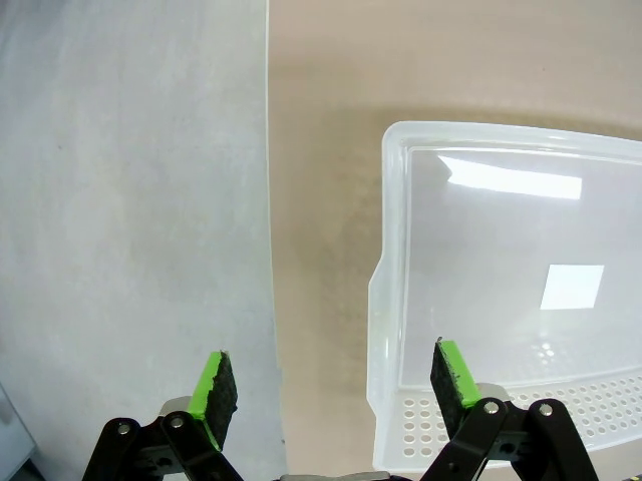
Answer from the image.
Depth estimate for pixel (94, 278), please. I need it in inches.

56.2 inches

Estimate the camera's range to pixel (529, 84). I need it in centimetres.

18.1 centimetres

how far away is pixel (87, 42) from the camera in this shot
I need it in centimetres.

107.8 centimetres

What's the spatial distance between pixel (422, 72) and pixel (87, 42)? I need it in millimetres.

1510 millimetres

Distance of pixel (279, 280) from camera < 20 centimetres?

no

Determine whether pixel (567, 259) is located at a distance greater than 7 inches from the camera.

yes

